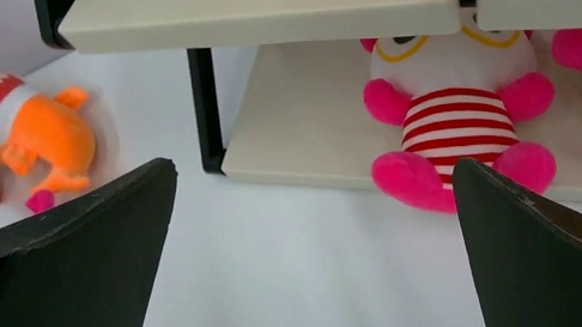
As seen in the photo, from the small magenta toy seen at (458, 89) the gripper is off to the left.
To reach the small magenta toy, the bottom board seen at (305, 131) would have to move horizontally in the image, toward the right.
